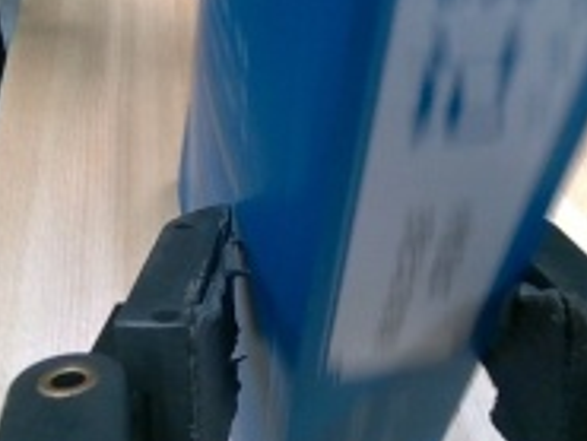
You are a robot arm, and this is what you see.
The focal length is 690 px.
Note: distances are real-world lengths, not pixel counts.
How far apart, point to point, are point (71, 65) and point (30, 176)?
7.9cm
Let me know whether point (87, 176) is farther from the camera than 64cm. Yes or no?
No
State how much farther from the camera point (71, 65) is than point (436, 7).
26.3cm
